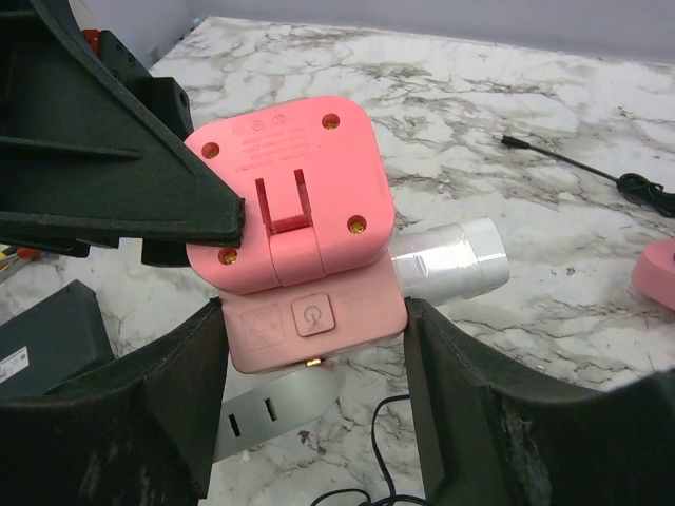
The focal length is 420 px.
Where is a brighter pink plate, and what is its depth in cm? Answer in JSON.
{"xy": [285, 190], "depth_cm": 12.5}
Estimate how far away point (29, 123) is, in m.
0.118
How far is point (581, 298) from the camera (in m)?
0.317
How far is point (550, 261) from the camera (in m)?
0.339
